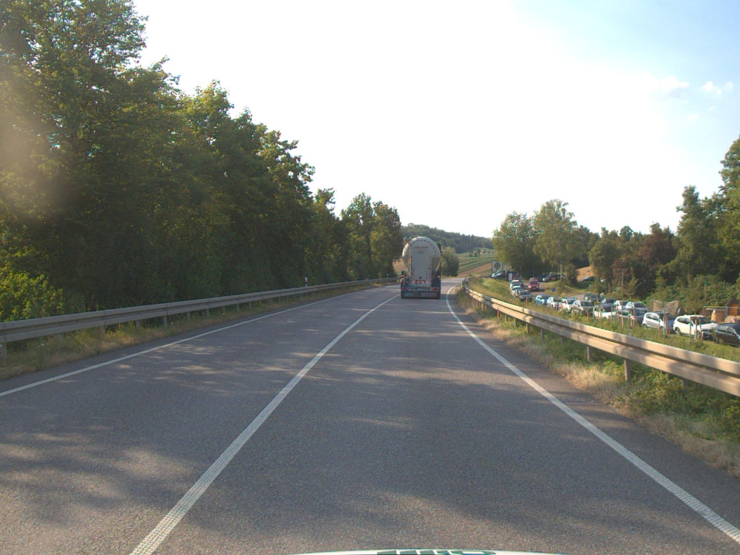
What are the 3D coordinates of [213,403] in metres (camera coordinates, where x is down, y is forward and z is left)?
(1.43, 9.00, 1.87)

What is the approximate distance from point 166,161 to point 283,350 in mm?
17034

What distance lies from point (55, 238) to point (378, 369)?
14.7m

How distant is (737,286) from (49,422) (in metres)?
79.9

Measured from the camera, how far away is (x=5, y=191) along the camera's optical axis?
22.9m

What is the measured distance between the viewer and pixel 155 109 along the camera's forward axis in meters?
25.6

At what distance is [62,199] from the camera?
2285 cm

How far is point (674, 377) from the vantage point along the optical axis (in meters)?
8.92

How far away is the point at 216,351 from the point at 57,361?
11.1ft

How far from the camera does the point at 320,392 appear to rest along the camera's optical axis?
9883mm

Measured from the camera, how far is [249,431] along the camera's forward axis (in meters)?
7.49

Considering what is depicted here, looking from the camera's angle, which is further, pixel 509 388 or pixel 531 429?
pixel 509 388

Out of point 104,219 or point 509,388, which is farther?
point 104,219

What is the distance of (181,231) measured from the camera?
107ft

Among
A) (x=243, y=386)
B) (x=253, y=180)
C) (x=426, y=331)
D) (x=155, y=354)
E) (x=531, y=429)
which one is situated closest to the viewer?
(x=531, y=429)

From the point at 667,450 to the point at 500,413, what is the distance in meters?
2.12

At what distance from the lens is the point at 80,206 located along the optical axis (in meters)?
23.7

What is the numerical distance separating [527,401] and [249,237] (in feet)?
107

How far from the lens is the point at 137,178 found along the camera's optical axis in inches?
943

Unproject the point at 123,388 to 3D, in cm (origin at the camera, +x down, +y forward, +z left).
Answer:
(142, 1023, 333)

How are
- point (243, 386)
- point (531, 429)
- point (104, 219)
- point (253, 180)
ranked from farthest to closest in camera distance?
1. point (253, 180)
2. point (104, 219)
3. point (243, 386)
4. point (531, 429)

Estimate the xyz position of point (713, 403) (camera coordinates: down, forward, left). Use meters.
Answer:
(1.25, 7.67, -3.58)

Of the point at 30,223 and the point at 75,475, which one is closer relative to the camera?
the point at 75,475
